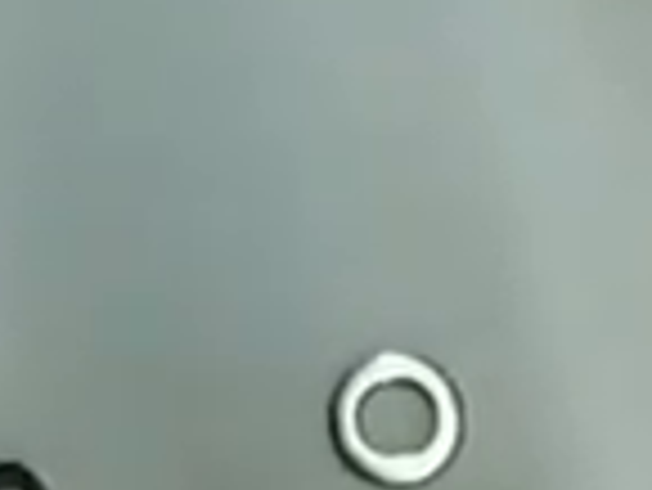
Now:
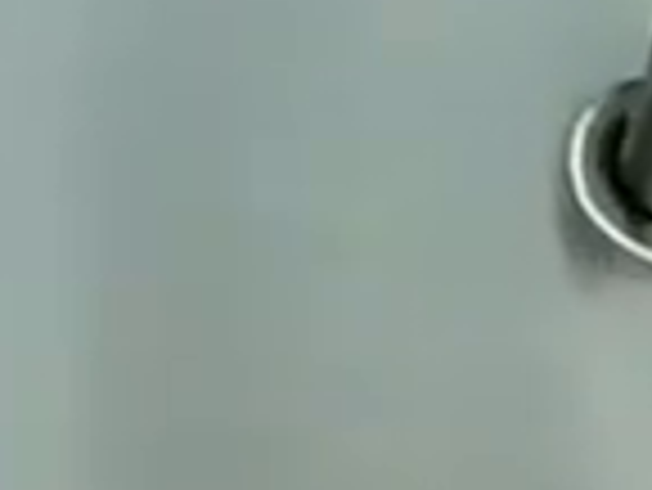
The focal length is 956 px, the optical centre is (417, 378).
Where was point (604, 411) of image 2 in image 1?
[549, 49]
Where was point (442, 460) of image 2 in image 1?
[384, 99]
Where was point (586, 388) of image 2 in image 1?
[528, 30]
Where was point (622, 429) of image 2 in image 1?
[569, 64]
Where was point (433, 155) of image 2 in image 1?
out of view
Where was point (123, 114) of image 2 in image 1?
out of view
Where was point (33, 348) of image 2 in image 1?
out of view
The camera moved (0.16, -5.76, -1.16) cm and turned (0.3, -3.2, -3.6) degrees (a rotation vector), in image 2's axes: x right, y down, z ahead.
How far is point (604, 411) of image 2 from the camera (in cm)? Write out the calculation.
Same point in image 1: (549, 49)
Lens distortion: too large to triangulate
Estimated depth ~ 16.1 cm
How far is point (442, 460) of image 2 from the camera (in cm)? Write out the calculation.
Same point in image 1: (384, 99)
Lens distortion: too large to triangulate
Estimated depth ~ 16.0 cm
